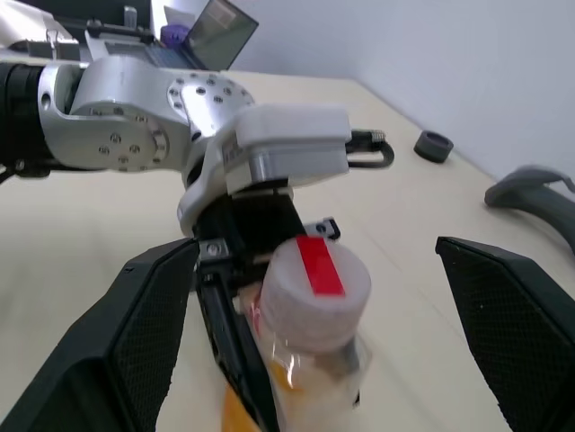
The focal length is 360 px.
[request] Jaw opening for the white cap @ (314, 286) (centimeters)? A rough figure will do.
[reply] The white cap @ (314, 286): about 4 cm.
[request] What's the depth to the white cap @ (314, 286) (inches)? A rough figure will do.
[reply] I'd say 5 in.
